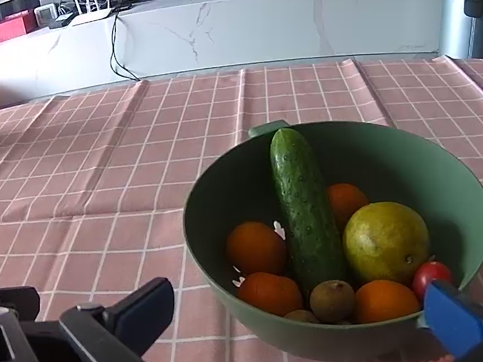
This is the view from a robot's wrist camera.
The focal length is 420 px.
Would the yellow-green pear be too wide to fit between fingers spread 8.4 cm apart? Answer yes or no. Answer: no
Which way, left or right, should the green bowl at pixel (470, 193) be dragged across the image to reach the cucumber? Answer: left
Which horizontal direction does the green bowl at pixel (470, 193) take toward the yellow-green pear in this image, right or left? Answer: left
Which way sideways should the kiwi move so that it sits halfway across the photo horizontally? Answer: left
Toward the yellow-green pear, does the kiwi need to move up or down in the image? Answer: up
